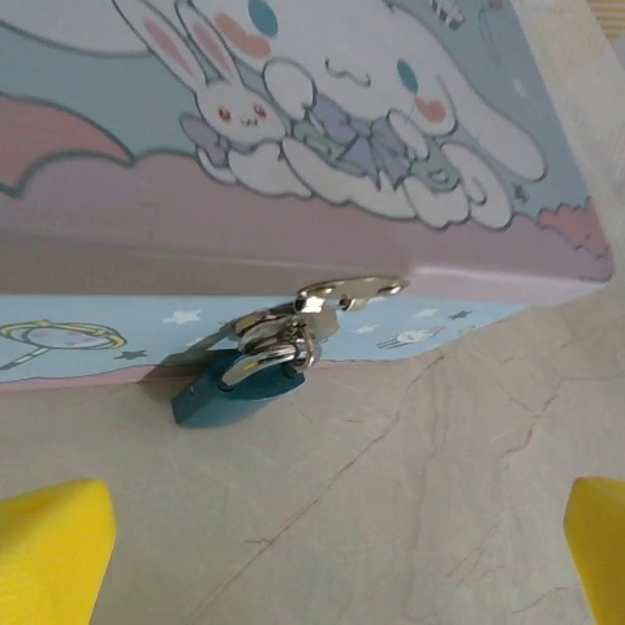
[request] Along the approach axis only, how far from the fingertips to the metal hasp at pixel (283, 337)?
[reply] About 2.1 centimeters, forward only.
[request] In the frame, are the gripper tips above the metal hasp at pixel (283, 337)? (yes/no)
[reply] No.
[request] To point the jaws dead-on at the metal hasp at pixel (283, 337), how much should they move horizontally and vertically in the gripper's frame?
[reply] You'd move 1.1 centimeters left and 2.3 centimeters up.
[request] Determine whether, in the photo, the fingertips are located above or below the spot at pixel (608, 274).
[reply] In the photo, the fingertips are below the spot at pixel (608, 274).
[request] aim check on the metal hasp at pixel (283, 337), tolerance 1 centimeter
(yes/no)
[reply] No.
